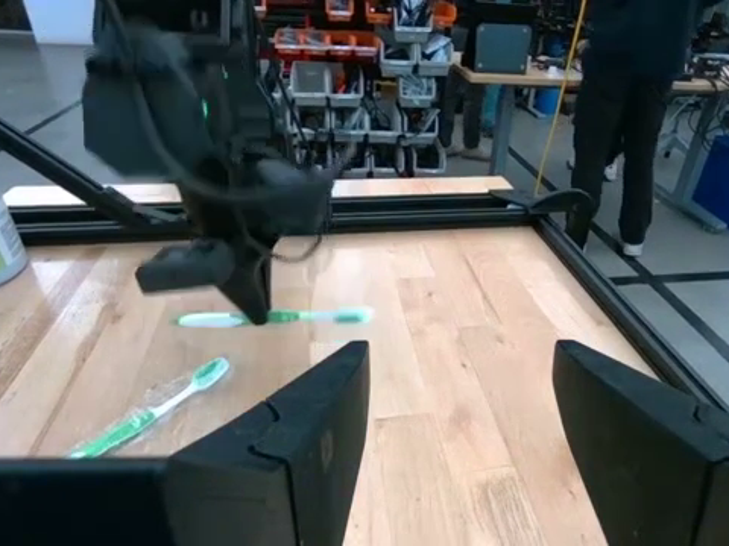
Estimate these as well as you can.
Measured from the camera, the point at <614, 194> is 2.87 m away.
The point at <644, 203> is at a depth of 2.11 m.
Along the camera's viewing axis, the point at <66, 311> is 0.50 m out.
A string stretched from the point at <644, 203> to the point at <649, 279> would measure 0.35 m.
Of the point at <594, 143> and the point at <240, 147>, the shallower in depth is the point at <240, 147>.
In camera coordinates, the point at <456, 69> has a depth of 2.10 m.
The actual distance between the point at <614, 194> and the point at <456, 69> is close to 1.43 m.
The camera is separated from the point at <649, 279> by 2.07 m.
